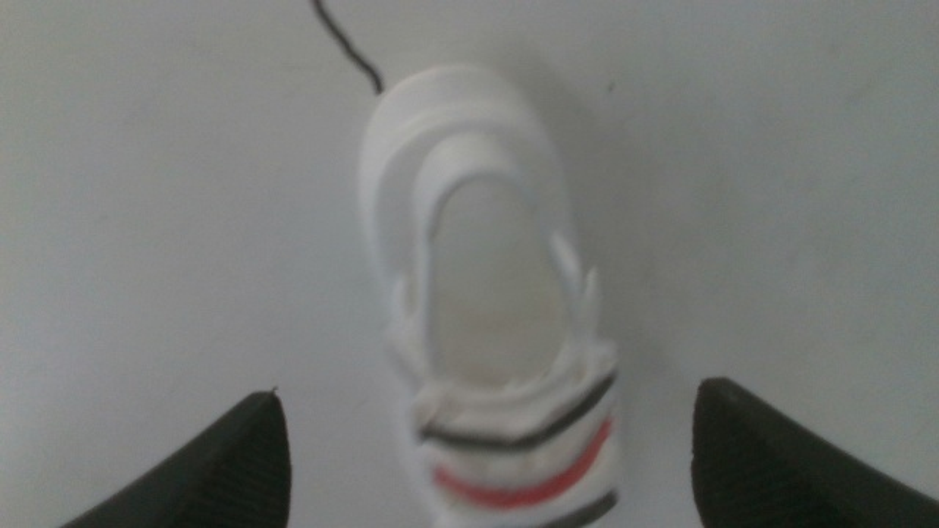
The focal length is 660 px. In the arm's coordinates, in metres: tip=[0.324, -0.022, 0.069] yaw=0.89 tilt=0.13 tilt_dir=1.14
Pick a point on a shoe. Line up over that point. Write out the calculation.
Shoe: pixel (492, 294)
Where the gripper would land: (471, 340)
Gap right in the image ≈ 0.005 m
Gap up in the image ≈ 0.011 m
Image right, in the arm's axes = (cos(yaw), sin(yaw)) = (cos(0.89), sin(0.89)) = (0.629, 0.777)
Image up, in the arm's axes = (-sin(yaw), cos(yaw)) = (-0.777, 0.629)
Move = gap right · image right + gap up · image up = 0.005 · (0.629, 0.777) + 0.011 · (-0.777, 0.629) = (-0.005, 0.011) m
New position = tip + move = (0.324, -0.022) + (-0.005, 0.011) = (0.319, -0.011) m
Length of the move = √((-0.005)² + 0.011²) = 0.012 m
Lined up already (within 0.02 m)? 0.012 < 0.02, so yes
